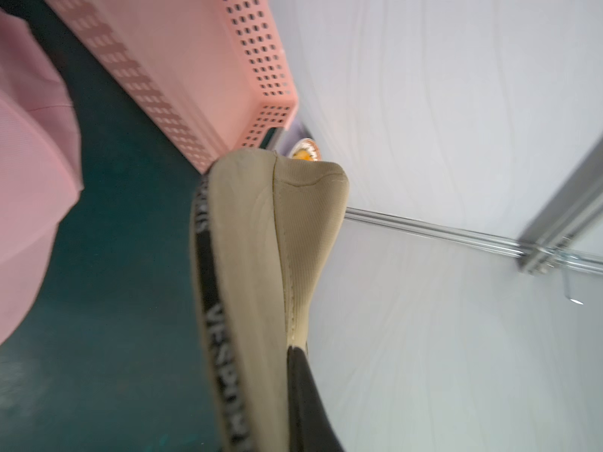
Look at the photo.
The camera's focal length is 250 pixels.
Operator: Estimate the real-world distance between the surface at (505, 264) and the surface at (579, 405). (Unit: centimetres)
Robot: ~29.3 centimetres.
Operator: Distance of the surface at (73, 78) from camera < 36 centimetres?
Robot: Yes.
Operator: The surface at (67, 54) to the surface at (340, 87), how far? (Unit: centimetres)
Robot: ~43.9 centimetres.
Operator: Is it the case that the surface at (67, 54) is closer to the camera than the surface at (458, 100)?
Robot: Yes.
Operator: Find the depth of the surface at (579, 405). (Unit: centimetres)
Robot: ~58.0 centimetres.
